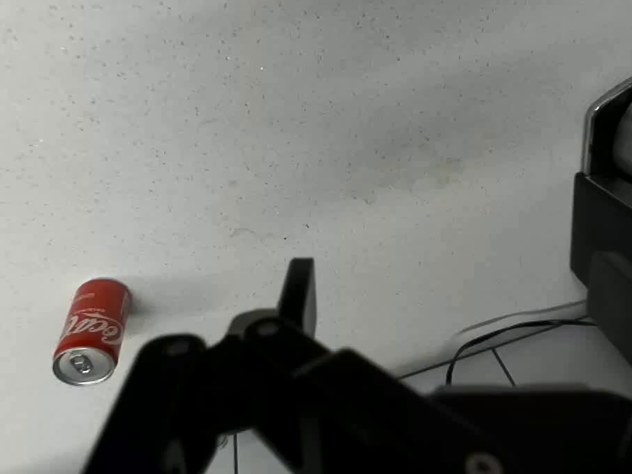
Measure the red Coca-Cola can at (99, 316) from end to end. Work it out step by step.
Real size ≈ 11.3 cm
Opposite edges: (76, 384), (113, 280)
Apparent size = sqrt((113 - 76)^2 + (384 - 280)^2) = 110 px
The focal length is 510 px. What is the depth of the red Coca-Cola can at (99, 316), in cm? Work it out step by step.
Distance from the camera = focal length * real size / apparent size = 510 * 11.3 / 110 = 52.4 cm
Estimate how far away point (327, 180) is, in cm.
55.7
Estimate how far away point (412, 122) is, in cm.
54.2
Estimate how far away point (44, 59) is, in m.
0.433
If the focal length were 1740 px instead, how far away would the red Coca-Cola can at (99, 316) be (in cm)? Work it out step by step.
Distance from the camera = focal length * real size / apparent size = 1740 * 11.3 / 110 = 178.7 cm
